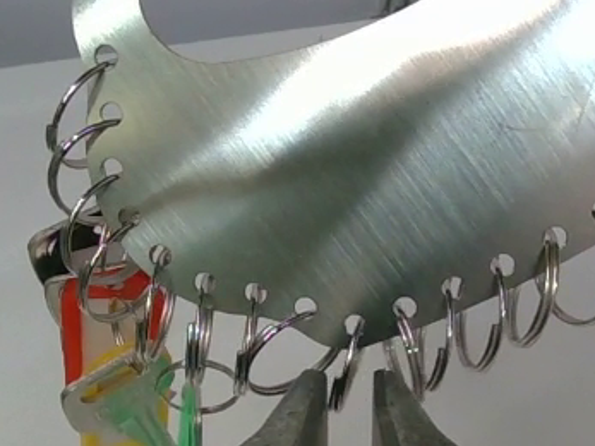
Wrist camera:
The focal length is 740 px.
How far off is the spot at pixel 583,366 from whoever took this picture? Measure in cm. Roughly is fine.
The camera is 46 cm from the spot at pixel 583,366.
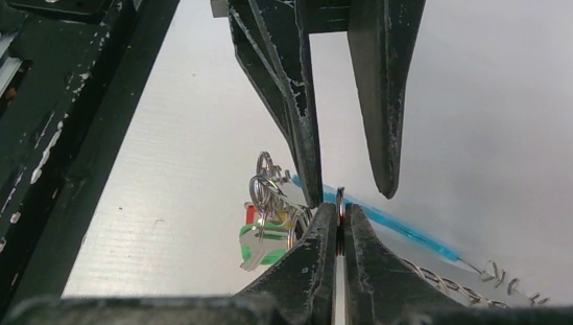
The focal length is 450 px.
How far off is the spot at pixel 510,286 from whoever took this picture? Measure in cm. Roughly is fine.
The camera is 27 cm from the spot at pixel 510,286.
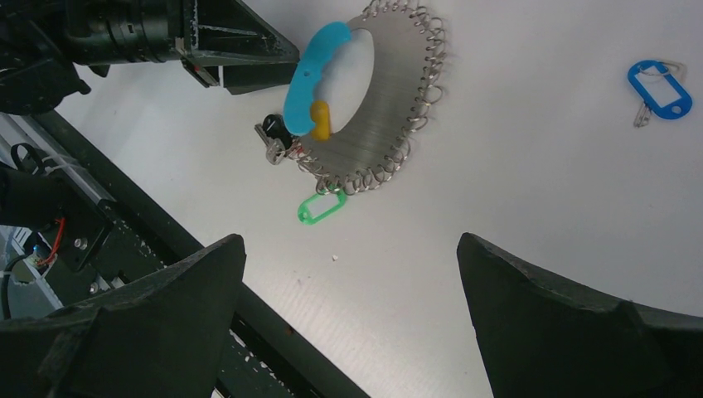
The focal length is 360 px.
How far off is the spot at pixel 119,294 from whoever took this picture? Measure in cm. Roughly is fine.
The camera is 8 cm from the spot at pixel 119,294.
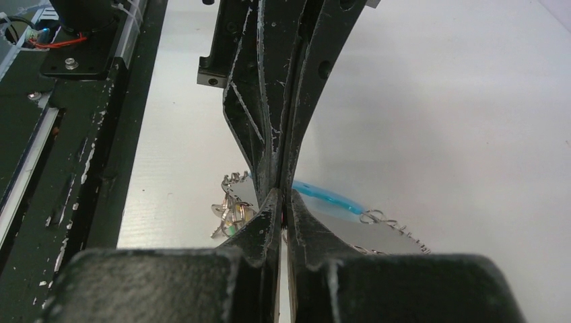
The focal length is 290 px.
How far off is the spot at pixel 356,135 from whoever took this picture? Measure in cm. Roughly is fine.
The camera is 34 cm from the spot at pixel 356,135.
